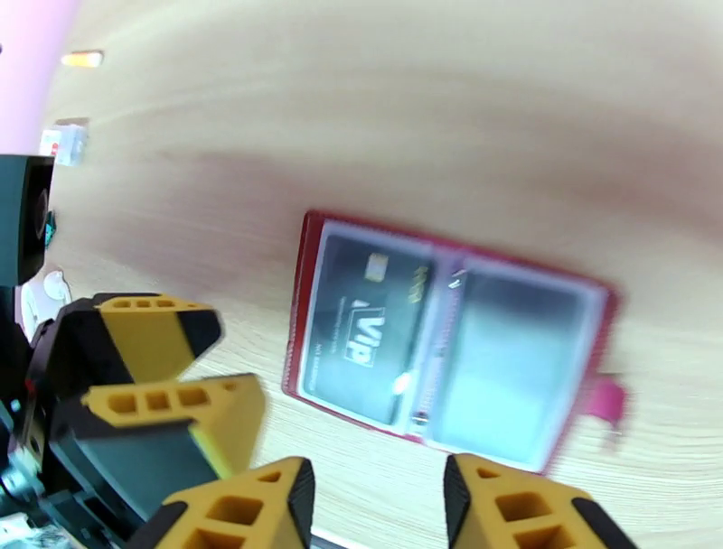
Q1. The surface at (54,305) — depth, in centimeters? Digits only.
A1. 30.0

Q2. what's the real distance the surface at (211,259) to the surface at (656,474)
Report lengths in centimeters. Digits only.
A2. 29.2

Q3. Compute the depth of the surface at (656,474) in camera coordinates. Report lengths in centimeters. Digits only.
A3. 14.2

